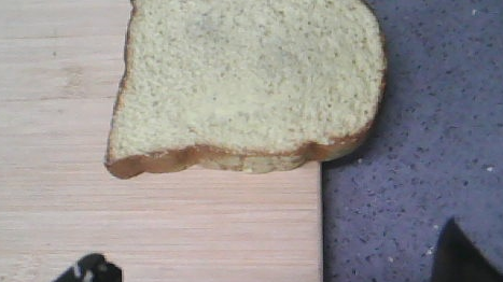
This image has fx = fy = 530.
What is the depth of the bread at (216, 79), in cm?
27.9
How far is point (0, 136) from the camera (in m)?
0.297
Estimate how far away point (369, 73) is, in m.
0.270
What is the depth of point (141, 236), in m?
0.262
